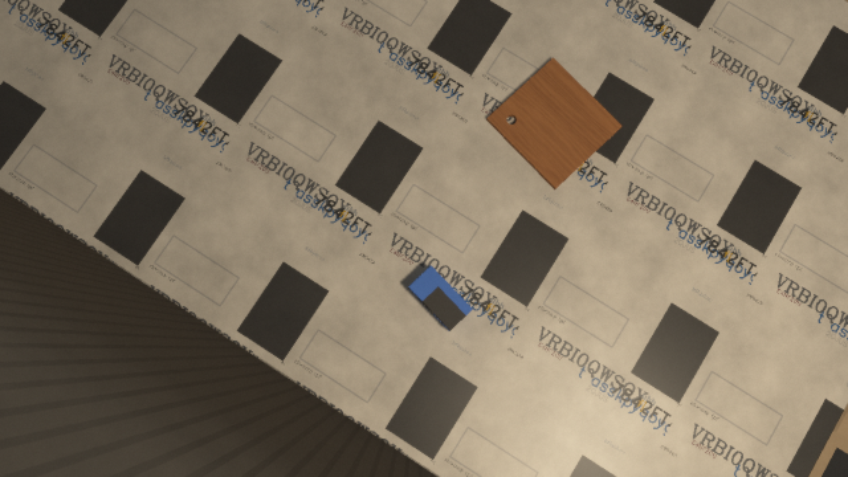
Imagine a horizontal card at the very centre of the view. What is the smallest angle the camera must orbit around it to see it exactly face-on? 9 deg
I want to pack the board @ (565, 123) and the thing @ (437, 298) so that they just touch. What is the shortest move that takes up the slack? 17.5 cm
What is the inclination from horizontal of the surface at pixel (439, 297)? 0 deg
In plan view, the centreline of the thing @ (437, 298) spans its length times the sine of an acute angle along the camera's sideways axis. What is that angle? 48 deg
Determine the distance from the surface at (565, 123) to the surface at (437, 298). 26.7 cm
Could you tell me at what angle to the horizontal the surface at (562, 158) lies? 0 deg
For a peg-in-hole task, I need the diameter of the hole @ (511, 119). 1.2 cm
